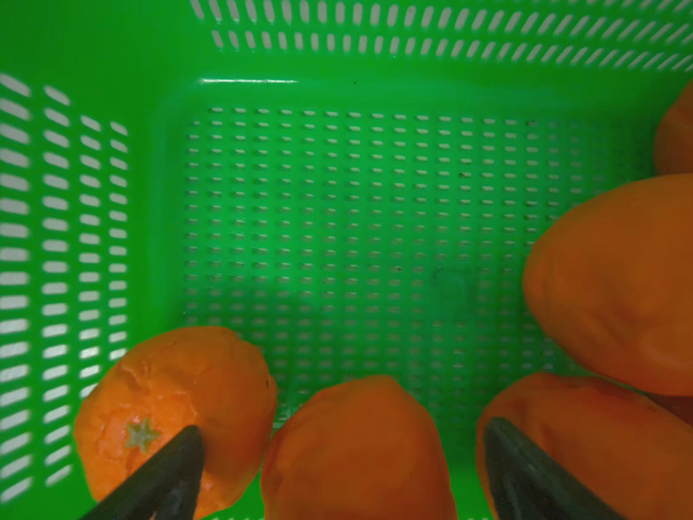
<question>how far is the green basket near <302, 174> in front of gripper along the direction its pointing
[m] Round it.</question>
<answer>0.10 m</answer>
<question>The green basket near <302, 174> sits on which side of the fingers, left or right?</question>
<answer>left</answer>
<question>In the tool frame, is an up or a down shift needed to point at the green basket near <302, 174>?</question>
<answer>up</answer>
